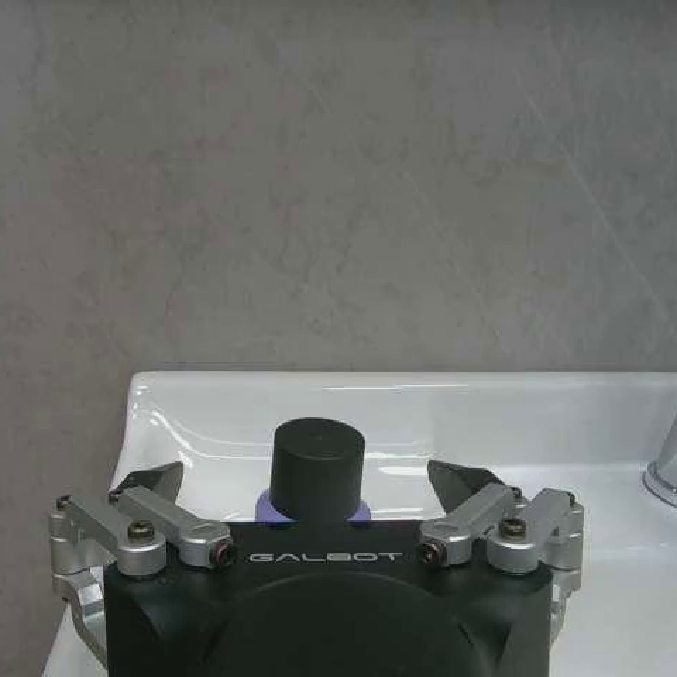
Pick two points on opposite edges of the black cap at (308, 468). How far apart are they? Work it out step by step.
Actual size ≈ 3.3 cm
Edge pixels: (271, 466), (361, 473)
Apparent size = √((361 − 271)² + (473 − 466)²) = 90 px
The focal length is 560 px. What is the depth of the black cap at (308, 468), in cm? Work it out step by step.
Distance = focal length × actual size ÷ apparent size = 560 × 3.3 ÷ 90 = 20.5 cm
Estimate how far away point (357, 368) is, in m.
0.41
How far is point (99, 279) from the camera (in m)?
0.38
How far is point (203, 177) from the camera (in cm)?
36.0
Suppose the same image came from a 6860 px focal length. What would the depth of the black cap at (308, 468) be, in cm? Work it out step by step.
Distance = focal length × actual size ÷ apparent size = 6860 × 3.3 ÷ 90 = 251.5 cm
